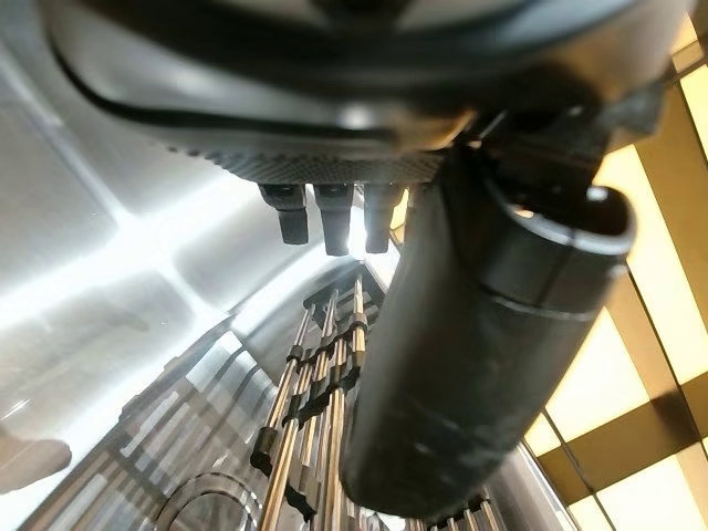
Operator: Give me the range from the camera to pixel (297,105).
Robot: 5.1 cm
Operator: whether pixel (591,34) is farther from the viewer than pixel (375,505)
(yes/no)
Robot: no
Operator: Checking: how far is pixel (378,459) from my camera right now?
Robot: 7.2 cm
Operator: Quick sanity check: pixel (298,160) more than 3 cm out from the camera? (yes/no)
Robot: yes
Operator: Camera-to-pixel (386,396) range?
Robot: 6.8 cm
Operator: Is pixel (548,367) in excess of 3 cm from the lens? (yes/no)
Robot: yes
